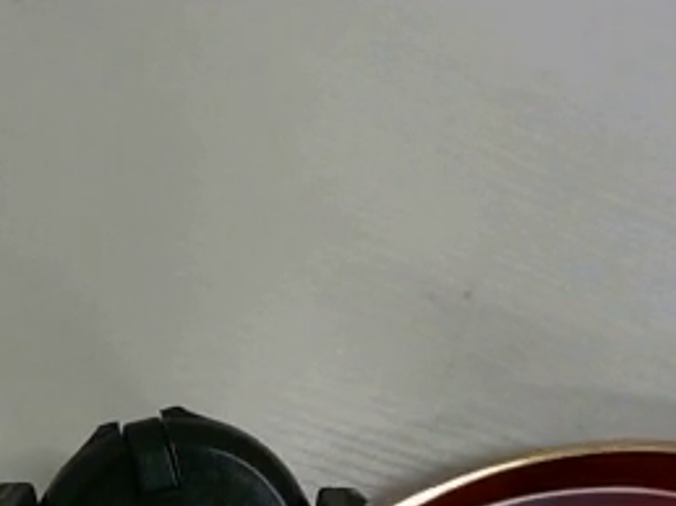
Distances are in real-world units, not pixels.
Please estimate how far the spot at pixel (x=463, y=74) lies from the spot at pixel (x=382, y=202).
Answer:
0.051 metres
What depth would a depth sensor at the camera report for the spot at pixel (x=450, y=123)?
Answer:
0.328 metres
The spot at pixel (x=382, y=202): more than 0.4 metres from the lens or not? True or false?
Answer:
false
